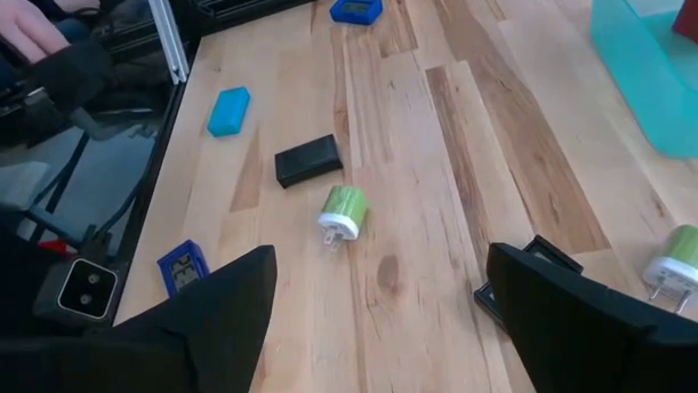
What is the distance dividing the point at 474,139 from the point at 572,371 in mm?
277

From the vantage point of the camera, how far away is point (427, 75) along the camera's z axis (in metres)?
0.39

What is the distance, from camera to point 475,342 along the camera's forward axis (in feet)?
0.79

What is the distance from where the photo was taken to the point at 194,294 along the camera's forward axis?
7.3 centimetres

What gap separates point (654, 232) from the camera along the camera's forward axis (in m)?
0.24

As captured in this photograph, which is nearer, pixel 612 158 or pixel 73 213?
pixel 612 158

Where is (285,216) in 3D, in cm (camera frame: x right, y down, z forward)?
(-5.9, 1.8, 34.1)

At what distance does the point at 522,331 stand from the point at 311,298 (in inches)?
8.56

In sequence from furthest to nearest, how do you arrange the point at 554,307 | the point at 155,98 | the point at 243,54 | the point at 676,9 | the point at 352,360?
the point at 155,98, the point at 243,54, the point at 676,9, the point at 352,360, the point at 554,307

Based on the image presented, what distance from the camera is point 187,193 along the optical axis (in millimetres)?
395

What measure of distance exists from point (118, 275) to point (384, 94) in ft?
1.04

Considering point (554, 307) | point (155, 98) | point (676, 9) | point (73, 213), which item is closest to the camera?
point (554, 307)

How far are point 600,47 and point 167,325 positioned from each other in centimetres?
41.4

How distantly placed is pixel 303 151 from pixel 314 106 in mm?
79

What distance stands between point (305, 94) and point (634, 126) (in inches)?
12.58

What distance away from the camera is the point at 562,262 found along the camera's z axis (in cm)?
23.8

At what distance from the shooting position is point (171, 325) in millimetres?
62

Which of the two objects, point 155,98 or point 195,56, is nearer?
point 195,56

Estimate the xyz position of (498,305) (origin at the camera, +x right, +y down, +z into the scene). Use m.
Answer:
(0.041, 0.030, 0.100)

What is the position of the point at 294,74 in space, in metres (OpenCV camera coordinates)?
(-0.068, -0.151, 0.458)

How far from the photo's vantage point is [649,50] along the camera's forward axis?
254 mm

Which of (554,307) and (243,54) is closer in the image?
(554,307)

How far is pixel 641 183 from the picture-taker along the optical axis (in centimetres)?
26.4
